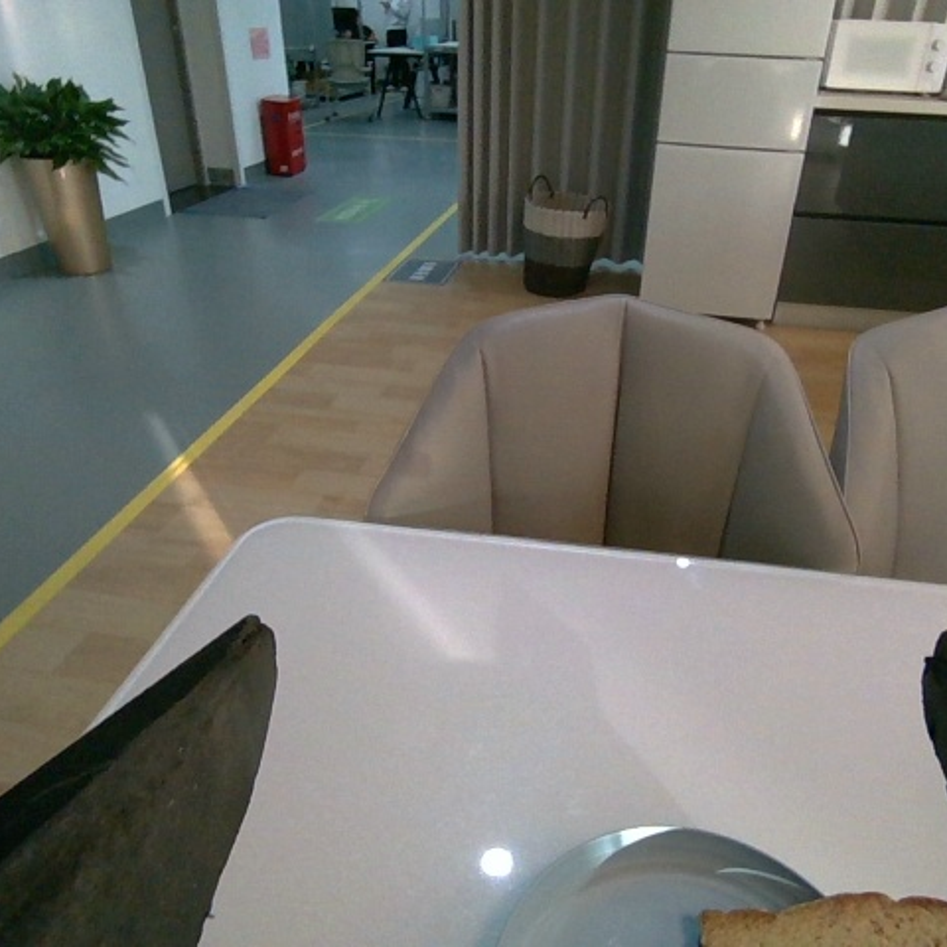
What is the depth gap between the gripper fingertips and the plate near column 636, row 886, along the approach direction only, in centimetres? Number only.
19
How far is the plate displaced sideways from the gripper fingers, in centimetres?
right 5
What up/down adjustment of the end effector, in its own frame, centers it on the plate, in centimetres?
down 34
